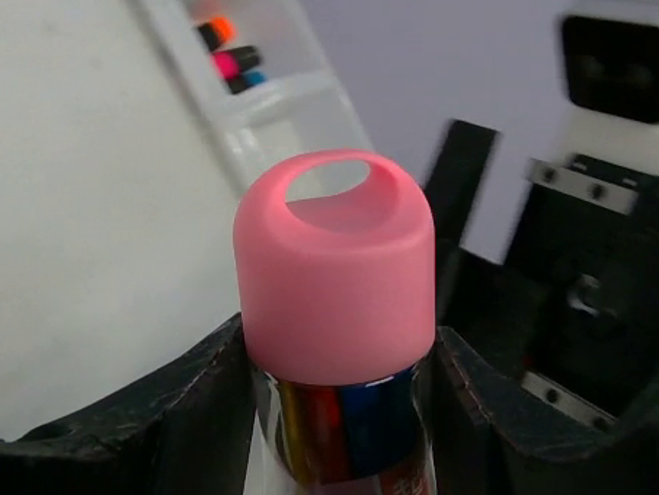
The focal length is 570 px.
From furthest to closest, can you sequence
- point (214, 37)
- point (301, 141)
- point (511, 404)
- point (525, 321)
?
point (301, 141) → point (214, 37) → point (525, 321) → point (511, 404)

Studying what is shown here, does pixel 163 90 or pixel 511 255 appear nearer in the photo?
pixel 511 255

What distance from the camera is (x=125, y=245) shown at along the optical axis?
42.1 cm

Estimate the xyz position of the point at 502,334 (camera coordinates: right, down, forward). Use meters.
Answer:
(0.069, 0.034, 0.223)

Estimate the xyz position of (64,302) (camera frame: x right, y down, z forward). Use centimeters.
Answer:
(-16.4, 3.4, 36.4)

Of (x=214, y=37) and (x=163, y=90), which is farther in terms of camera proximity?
(x=214, y=37)

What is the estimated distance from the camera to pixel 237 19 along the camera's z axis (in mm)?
651

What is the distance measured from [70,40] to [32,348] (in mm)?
248

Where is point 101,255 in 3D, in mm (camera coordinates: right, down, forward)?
(-156, 6, 400)

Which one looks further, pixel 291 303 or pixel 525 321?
pixel 525 321

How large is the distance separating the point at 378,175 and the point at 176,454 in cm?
6.9

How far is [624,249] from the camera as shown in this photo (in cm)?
19.4

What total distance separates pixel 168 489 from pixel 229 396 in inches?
1.34

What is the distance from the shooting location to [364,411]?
112mm

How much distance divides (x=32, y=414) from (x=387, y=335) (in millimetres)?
285

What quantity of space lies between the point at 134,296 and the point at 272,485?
30.7 centimetres

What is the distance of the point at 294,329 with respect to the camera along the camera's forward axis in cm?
10.9

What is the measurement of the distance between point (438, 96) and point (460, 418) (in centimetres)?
63.5

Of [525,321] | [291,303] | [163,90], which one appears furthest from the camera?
[163,90]

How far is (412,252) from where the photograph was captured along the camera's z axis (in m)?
0.110

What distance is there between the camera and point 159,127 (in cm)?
49.9

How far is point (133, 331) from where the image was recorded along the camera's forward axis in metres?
0.397

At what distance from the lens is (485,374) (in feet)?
0.335
